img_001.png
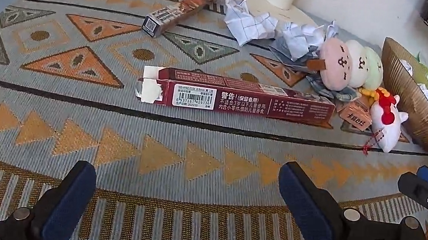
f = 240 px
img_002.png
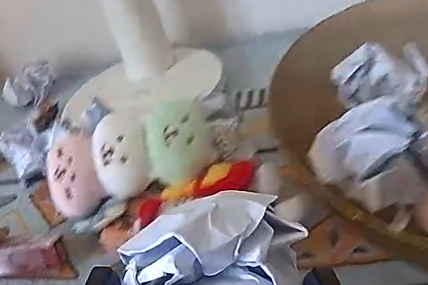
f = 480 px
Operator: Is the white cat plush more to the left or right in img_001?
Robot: right
